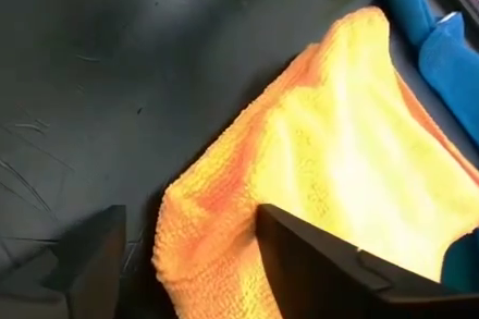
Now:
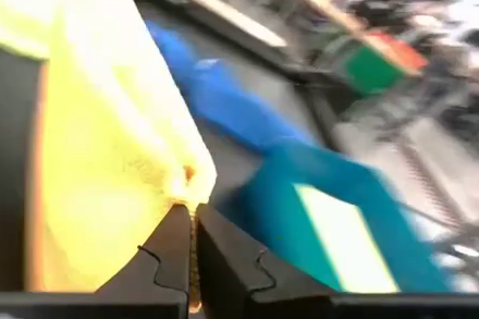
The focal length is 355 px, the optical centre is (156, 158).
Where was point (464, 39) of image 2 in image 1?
out of view
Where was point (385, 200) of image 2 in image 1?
out of view
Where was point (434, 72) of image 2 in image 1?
out of view
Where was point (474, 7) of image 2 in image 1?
out of view
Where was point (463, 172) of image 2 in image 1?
out of view
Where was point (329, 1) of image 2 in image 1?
out of view
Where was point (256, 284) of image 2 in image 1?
on the gripper
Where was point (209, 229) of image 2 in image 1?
on the gripper
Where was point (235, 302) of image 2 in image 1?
on the gripper
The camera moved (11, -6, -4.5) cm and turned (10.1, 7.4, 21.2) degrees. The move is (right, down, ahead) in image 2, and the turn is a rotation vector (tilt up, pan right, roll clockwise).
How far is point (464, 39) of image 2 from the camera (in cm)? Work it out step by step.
Match in image 1: out of view, so can't triangulate
Depth by eye ≈ 278.8 cm
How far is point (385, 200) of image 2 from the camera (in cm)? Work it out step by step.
Match in image 1: out of view, so can't triangulate
Depth by eye ≈ 41.0 cm
